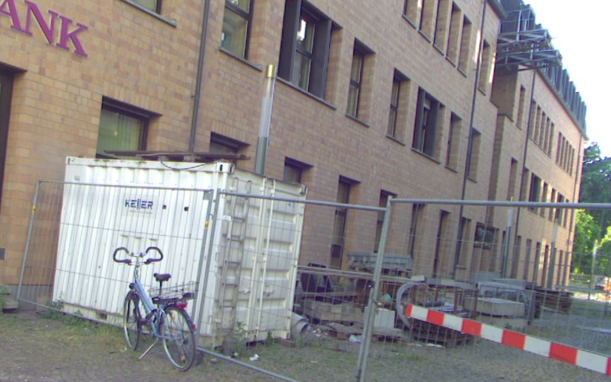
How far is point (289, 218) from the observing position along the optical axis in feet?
31.7

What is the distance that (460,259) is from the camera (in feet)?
98.3

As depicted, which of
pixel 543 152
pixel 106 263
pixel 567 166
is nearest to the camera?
pixel 106 263

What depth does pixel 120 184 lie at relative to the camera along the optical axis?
880cm

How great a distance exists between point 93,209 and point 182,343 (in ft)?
10.5

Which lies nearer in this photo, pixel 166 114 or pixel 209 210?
pixel 209 210

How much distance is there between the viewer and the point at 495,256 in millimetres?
34514

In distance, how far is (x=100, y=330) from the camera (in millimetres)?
8094

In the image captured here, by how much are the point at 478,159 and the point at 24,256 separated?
24341 millimetres

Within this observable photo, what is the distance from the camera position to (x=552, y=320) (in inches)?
884

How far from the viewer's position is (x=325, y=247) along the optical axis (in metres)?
17.7

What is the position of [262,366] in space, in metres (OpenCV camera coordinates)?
(-0.52, 2.06, 7.58)

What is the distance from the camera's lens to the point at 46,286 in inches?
373

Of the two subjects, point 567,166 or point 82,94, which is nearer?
point 82,94

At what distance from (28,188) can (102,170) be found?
134cm

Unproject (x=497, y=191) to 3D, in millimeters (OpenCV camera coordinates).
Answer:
(9401, 126, 33497)

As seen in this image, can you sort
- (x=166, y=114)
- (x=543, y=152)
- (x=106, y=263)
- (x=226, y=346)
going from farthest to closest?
(x=543, y=152) > (x=166, y=114) > (x=106, y=263) > (x=226, y=346)

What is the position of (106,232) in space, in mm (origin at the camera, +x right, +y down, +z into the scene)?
(-2858, 571, 8788)

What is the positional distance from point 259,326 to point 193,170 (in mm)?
2387

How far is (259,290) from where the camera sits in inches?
351

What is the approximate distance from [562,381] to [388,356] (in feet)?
8.11

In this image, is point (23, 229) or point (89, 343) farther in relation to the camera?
point (23, 229)

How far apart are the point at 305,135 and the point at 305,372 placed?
9.50 meters
